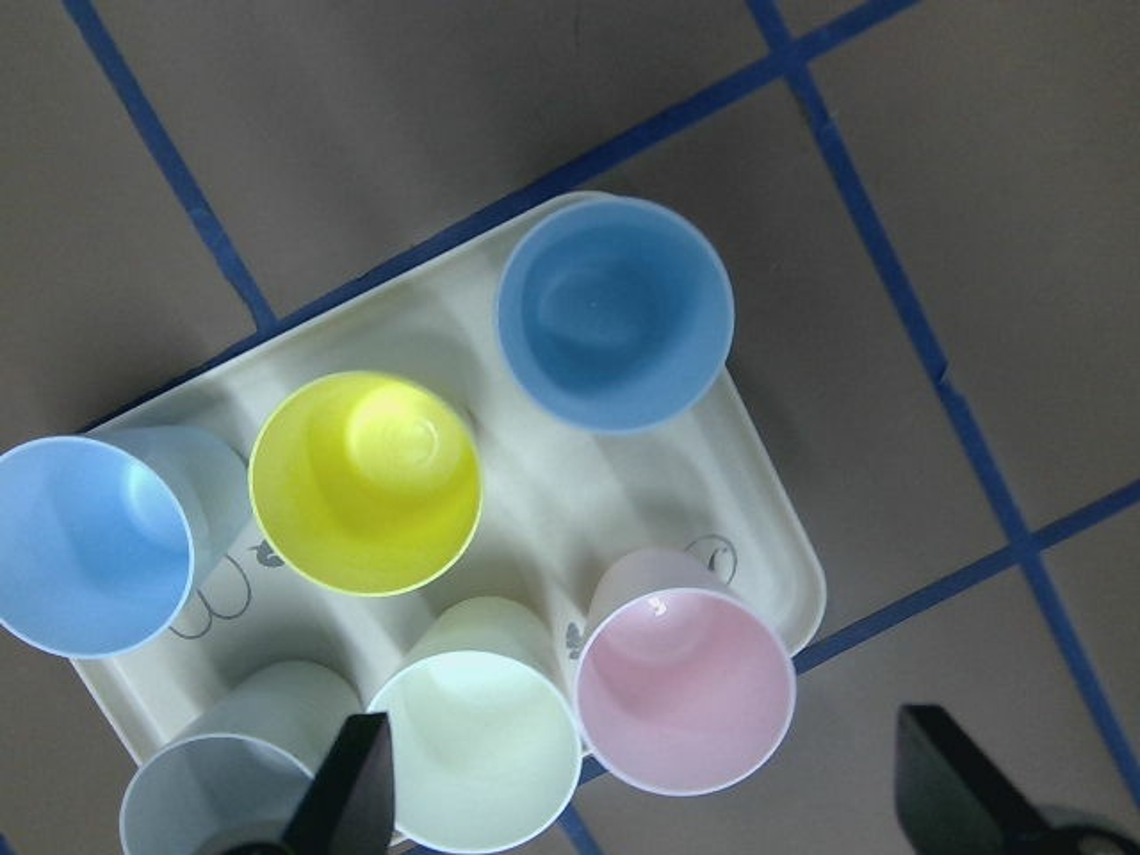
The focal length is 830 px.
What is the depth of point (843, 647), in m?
0.374
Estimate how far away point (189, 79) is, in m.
0.330
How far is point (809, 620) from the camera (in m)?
0.365
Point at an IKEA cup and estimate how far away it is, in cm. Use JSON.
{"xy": [116, 517], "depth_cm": 33.9}
